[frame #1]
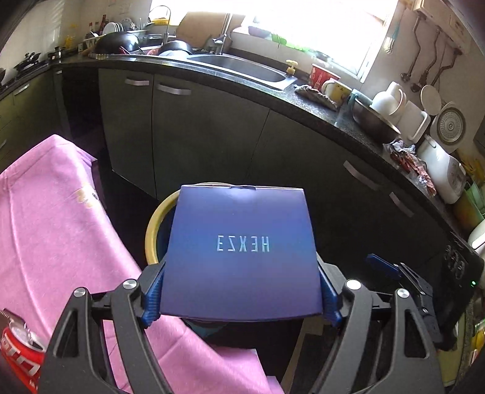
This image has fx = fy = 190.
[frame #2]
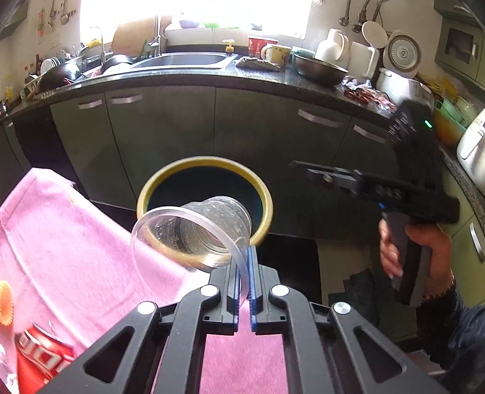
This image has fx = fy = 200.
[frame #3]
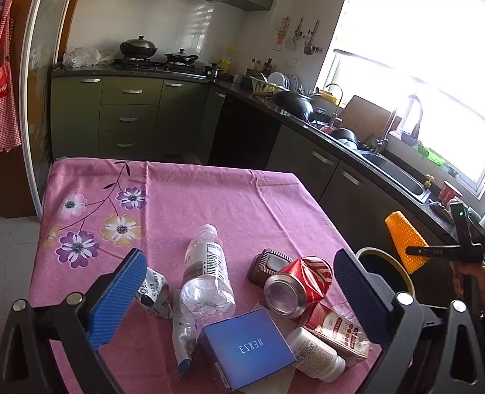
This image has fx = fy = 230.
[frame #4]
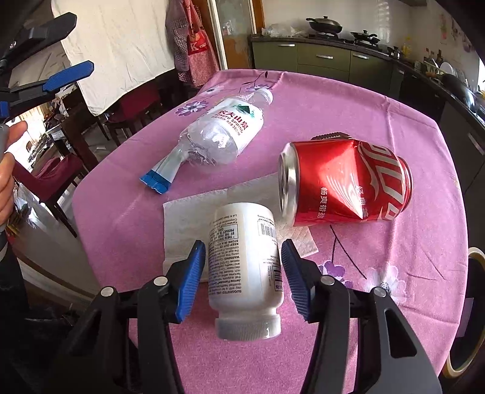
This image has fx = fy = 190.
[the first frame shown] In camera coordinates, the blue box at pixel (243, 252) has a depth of 89 millimetres.
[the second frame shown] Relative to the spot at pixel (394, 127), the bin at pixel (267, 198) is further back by 179 millimetres.
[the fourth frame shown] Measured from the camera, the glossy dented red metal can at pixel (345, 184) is 112 millimetres away.
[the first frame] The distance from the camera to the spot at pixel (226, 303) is 74 millimetres.
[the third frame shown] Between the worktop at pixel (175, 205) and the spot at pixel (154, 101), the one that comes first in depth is the worktop at pixel (175, 205).
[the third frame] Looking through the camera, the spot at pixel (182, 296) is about 219 millimetres away.
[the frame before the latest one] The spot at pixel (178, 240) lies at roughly 359 millimetres from the camera.
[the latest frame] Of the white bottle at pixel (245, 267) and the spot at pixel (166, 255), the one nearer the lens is the white bottle at pixel (245, 267).
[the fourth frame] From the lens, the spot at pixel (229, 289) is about 90 millimetres away.
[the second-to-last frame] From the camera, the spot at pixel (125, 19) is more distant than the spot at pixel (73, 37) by 177 millimetres.
